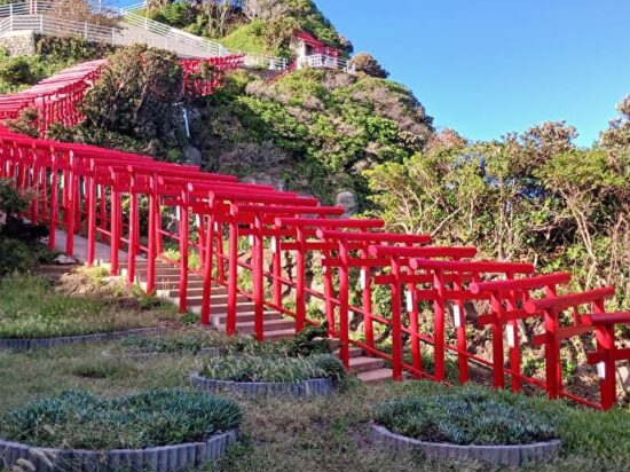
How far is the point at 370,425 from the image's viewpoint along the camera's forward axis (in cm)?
548

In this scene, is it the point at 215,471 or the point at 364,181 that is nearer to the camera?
the point at 215,471

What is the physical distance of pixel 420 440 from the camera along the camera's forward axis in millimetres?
5011

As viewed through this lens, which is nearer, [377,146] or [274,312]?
[274,312]

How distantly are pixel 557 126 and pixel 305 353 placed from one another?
600cm

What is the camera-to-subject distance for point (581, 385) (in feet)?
32.7

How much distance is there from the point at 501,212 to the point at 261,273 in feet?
12.2

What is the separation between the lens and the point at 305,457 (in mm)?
4727

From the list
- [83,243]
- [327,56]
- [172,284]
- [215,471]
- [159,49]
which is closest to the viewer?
[215,471]

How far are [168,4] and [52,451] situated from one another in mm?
47240

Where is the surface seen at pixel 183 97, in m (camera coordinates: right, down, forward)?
(-4.51, -4.75, 26.49)

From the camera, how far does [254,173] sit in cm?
2568

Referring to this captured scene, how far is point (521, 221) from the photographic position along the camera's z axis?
434 inches

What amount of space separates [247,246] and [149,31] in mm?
26520

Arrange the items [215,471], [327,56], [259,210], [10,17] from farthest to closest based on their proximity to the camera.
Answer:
[327,56] > [10,17] > [259,210] > [215,471]

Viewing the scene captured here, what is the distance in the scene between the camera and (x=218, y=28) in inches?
1851

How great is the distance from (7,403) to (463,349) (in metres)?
4.51

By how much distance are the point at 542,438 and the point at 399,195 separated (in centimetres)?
759

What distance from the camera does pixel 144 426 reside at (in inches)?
183

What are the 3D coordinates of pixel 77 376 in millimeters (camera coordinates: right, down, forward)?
(-2149, 1267, 7017)

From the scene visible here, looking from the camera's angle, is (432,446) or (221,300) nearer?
(432,446)

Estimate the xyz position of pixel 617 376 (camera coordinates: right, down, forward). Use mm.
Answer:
(3708, 1715, 9532)

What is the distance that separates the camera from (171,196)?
459 inches
